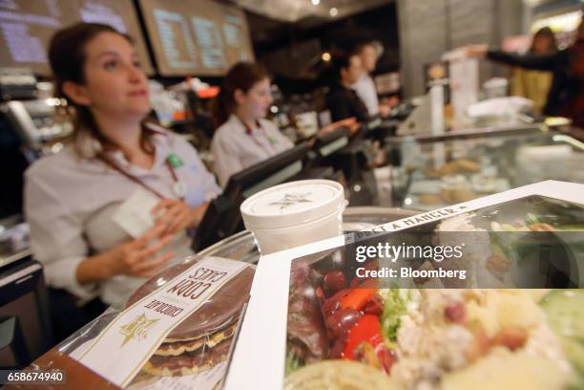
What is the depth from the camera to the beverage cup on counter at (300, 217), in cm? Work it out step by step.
Edge pixels: (244, 227), (346, 200)
True size parallel to the image plane ≈ 18.8 cm
Size in the image = √((346 − 244)² + (227 − 200)²) = 106 px
Focal length ≈ 290 px
Distance from the camera = focal length × true size / size in the image = 290 × 18.8 / 106 = 51.4 cm
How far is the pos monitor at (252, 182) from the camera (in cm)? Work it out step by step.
Edge pixels: (303, 143), (196, 252)
True size parallel to the image plane ≈ 40.1 cm
Size in the image = √((303 − 196)² + (252 − 143)²) = 153 px
Distance from the camera = focal length × true size / size in the image = 290 × 40.1 / 153 = 76.0 cm
